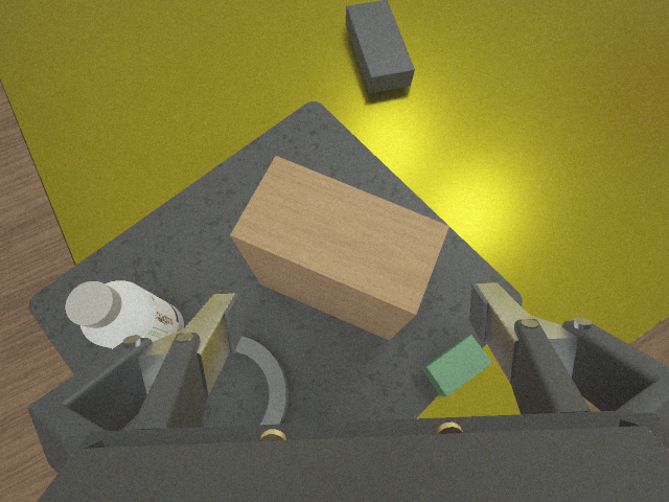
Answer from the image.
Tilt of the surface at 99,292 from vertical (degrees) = 90
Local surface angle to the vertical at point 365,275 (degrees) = 90
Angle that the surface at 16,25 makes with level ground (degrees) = 0
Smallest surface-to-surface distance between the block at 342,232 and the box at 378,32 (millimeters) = 186
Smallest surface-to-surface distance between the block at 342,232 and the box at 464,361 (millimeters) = 39
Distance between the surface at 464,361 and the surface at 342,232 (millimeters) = 174
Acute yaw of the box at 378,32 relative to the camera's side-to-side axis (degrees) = 76
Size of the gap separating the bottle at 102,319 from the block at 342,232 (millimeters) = 77
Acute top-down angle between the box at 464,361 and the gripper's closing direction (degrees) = 32
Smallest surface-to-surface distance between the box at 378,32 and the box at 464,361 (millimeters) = 292
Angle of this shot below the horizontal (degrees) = 71
